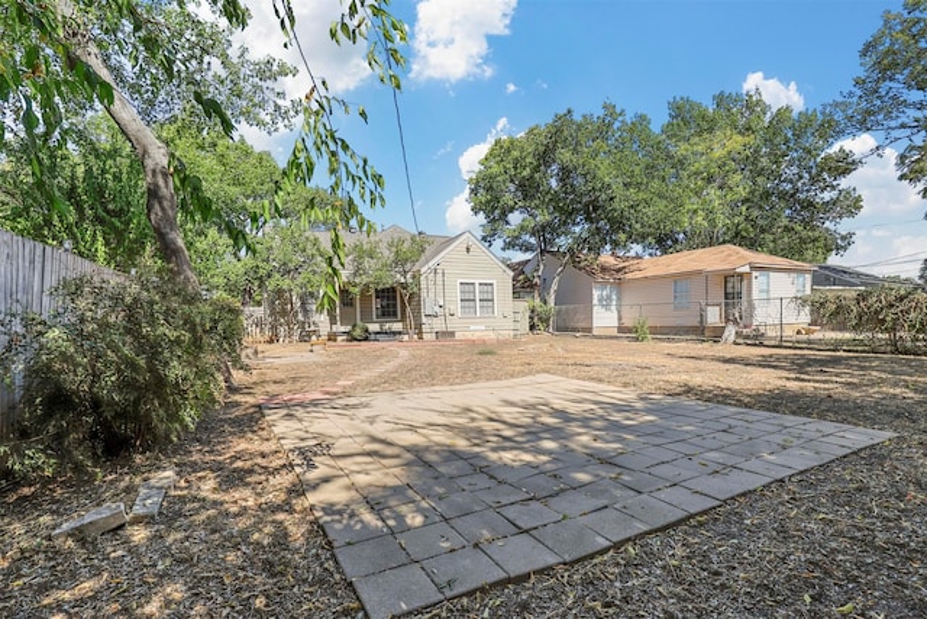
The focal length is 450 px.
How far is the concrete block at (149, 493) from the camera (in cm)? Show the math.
Endpoints: (166, 470), (136, 523)
Actual size ≈ 37.0 cm
Size in pixels = √((166 - 136)² + (523 - 470)²) = 61 px
Depth = focal length × actual size / size in pixels = 450 × 37.0 / 61 = 273.0 cm
